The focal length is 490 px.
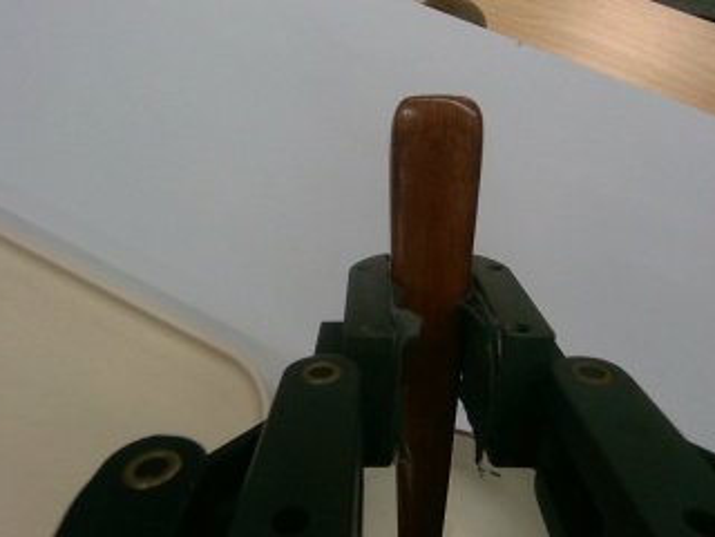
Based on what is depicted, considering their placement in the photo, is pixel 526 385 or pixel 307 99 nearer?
pixel 526 385

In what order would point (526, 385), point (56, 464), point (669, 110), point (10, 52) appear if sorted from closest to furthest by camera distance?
point (526, 385) < point (56, 464) < point (669, 110) < point (10, 52)

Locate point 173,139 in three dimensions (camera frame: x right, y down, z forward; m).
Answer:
(-0.102, -0.071, 0.274)

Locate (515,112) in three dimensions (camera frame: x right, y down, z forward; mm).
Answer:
(90, -89, 272)

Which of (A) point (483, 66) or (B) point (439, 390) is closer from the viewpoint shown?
(B) point (439, 390)

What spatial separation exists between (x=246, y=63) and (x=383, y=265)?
0.23m

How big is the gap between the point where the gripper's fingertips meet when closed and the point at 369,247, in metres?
0.14

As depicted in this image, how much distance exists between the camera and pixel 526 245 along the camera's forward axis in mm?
245

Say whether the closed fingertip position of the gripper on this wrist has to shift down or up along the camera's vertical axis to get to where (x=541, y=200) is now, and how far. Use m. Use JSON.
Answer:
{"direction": "up", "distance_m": 0.043}

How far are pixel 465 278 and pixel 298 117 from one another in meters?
0.21

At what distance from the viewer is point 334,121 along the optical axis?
0.899 ft

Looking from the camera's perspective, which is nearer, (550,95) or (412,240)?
(412,240)

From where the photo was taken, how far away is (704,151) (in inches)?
10.16

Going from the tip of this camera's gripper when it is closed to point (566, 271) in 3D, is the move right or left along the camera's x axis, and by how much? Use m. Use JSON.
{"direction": "right", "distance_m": 0.091}

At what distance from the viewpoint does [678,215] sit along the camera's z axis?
0.25 m

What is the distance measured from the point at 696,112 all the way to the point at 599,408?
281mm

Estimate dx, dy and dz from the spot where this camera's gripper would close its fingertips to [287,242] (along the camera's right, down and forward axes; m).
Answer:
(-0.050, -0.020, 0.138)

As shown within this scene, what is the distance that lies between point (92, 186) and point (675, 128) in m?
0.32

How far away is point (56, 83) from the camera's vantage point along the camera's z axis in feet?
0.95

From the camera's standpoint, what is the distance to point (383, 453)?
0.08m

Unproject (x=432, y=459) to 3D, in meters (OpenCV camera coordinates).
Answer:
(0.016, 0.040, 0.101)

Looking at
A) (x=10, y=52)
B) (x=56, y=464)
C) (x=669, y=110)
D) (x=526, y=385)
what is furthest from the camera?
(x=10, y=52)

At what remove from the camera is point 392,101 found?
277mm

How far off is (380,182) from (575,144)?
0.363 feet

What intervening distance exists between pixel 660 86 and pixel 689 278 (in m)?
0.14

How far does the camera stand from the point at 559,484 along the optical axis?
68 mm

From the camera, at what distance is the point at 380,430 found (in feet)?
0.26
